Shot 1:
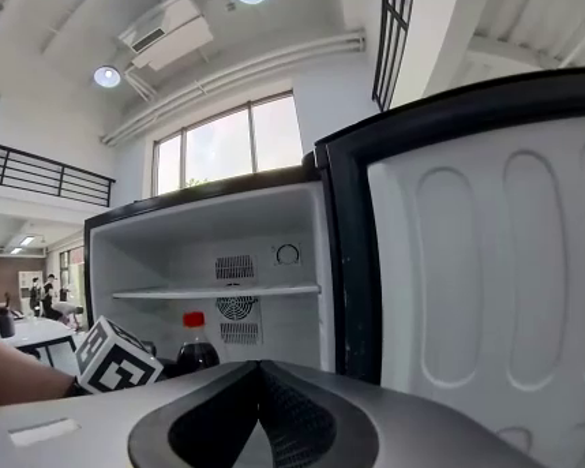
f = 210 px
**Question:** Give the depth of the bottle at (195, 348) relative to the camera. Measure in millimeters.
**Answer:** ~230 millimeters

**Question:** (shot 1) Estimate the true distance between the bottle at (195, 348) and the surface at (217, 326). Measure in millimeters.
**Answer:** ~198 millimeters

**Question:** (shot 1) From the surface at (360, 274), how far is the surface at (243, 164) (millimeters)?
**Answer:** ~4155 millimeters

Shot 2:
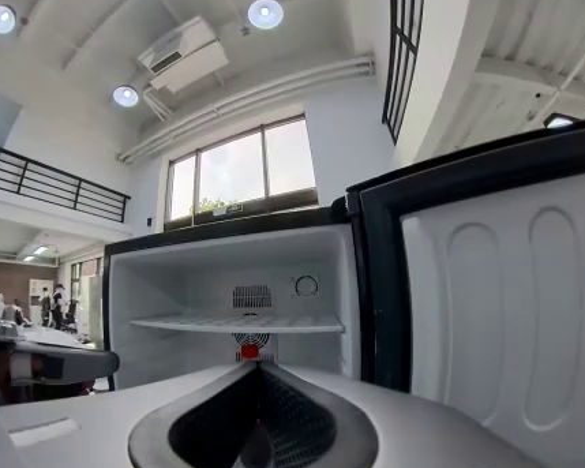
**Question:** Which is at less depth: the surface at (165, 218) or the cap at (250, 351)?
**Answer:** The cap at (250, 351)

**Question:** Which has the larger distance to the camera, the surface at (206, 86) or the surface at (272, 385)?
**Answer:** The surface at (206, 86)

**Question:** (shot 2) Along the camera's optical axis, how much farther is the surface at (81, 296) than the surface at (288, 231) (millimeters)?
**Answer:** ~3450 millimeters

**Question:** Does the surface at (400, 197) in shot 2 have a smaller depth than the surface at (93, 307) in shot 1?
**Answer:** Yes

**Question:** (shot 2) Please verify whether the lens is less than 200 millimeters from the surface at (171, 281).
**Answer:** No

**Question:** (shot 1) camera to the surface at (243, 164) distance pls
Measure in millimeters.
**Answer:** ~3921 millimeters

